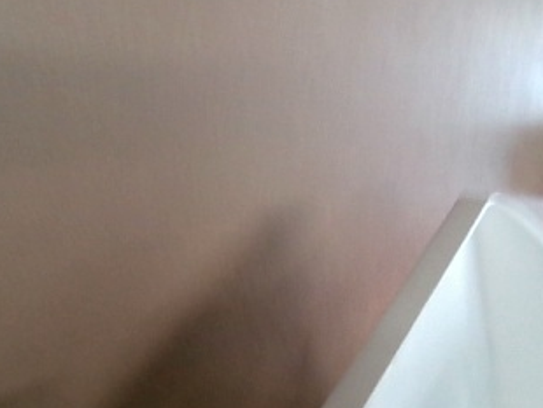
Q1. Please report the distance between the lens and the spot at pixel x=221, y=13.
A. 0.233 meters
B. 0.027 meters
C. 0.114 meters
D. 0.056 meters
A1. A. 0.233 meters

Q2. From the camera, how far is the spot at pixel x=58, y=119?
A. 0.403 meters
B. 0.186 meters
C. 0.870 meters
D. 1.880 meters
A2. B. 0.186 meters

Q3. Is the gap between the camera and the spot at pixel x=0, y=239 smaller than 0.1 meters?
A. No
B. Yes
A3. A. No

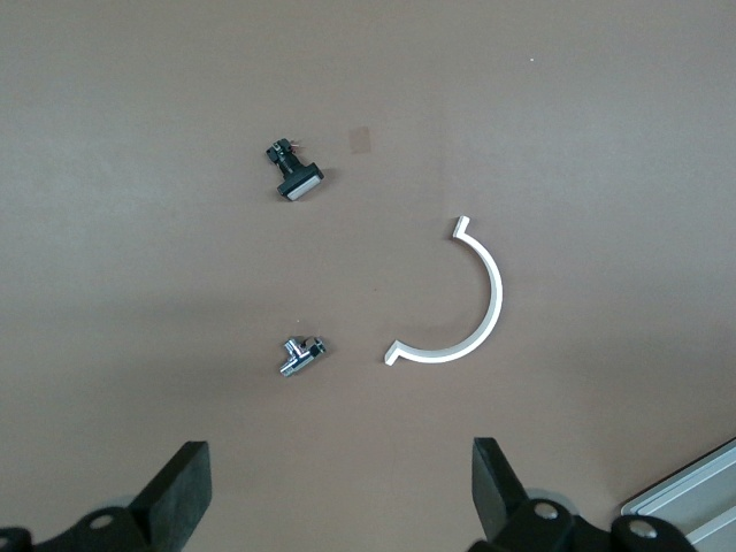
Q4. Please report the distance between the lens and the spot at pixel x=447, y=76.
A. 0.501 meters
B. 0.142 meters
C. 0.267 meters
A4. A. 0.501 meters

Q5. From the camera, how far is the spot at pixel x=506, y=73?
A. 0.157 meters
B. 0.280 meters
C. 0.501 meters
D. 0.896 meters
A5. C. 0.501 meters

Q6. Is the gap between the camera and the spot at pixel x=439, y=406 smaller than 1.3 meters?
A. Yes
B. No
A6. A. Yes

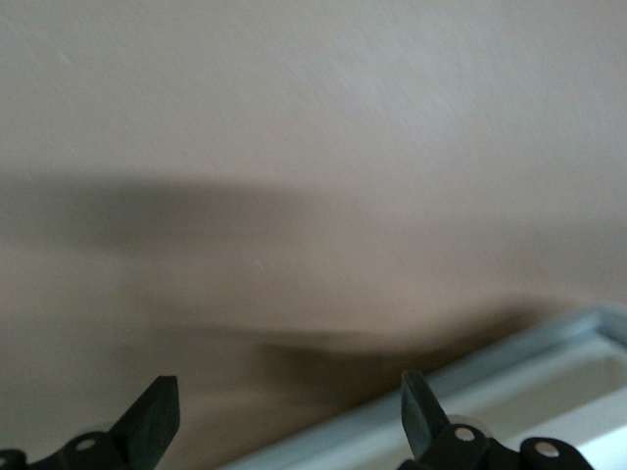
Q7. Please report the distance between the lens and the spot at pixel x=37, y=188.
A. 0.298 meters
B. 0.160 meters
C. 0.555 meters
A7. B. 0.160 meters

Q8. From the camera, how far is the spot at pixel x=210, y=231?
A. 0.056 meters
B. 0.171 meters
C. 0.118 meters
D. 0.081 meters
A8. B. 0.171 meters

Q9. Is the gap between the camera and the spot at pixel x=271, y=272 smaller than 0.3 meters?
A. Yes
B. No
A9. A. Yes

